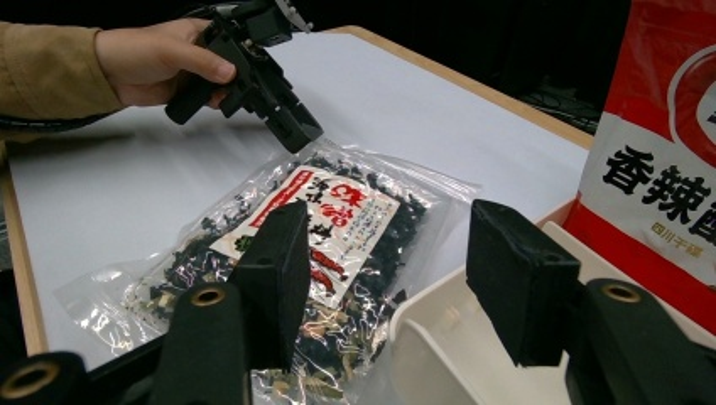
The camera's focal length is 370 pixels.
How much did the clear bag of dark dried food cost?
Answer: I can't tell its price from the photo.
What's the depth to the red bag located at (x=667, y=169) (cm)? Answer in JSON.
Answer: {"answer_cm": 20.4}
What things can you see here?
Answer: I can see a clear bag of dark dried food, a red and white packet, a cream-coloured container, a white-topped table, a hand holding a black device, and black gripper fingers.
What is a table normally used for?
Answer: A table is normally used for putting things on, such as while working or eating.
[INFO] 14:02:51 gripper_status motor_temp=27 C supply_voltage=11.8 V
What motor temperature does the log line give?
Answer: The log line gives a motor temperature of 27 C.
If I drew a straight line from the red bag located at (x=667, y=169) to the point at (x=500, y=321), how long would it be (cm)? Answer in JSON.
Answer: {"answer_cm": 19.2}
What distance separates the point at (x=340, y=156) from the camera (cm)? Answer in JSON.
Answer: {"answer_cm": 37.0}
